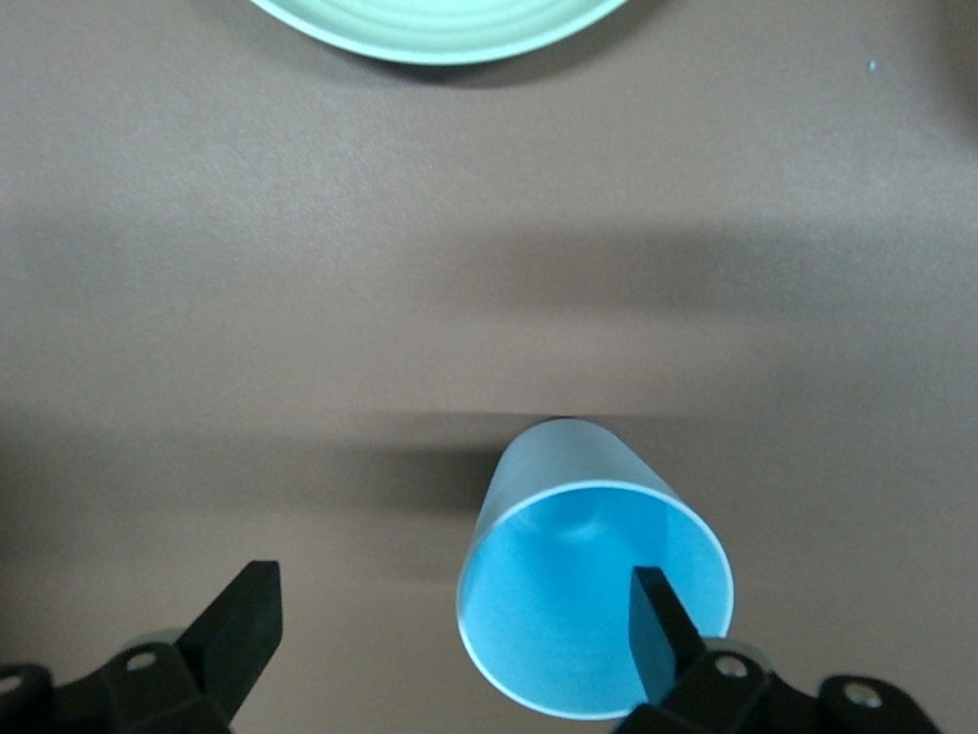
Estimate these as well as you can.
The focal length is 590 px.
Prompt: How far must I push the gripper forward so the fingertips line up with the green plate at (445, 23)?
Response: 45 millimeters

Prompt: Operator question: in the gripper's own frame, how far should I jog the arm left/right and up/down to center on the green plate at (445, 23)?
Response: left 6 millimeters, up 174 millimeters

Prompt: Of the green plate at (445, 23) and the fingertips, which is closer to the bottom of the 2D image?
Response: the fingertips

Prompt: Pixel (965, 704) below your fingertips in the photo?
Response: yes

